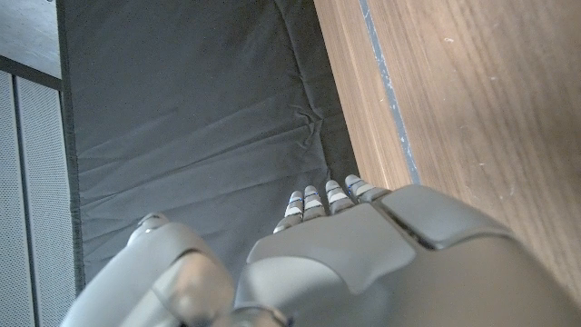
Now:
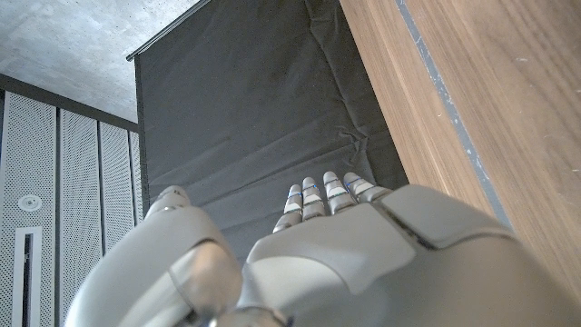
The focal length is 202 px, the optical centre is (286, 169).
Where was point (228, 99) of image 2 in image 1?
[175, 64]
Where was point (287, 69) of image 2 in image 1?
[244, 36]
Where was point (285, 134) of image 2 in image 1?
[239, 110]
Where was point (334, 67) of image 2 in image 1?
[294, 40]
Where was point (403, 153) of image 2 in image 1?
[354, 138]
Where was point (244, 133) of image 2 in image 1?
[193, 105]
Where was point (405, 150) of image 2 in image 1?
[355, 135]
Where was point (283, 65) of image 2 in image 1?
[240, 31]
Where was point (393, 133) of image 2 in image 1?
[347, 117]
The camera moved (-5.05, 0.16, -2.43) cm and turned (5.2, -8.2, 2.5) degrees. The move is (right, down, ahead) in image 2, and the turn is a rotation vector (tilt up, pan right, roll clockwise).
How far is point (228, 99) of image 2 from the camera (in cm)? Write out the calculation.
In image 1: (175, 64)
Lens distortion: small, but non-square pixels can throw off triangulation
Depth by eye ≈ 69.5 cm
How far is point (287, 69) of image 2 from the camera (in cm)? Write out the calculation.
In image 1: (244, 36)
Lens distortion: small, but non-square pixels can throw off triangulation
Depth by eye ≈ 63.8 cm
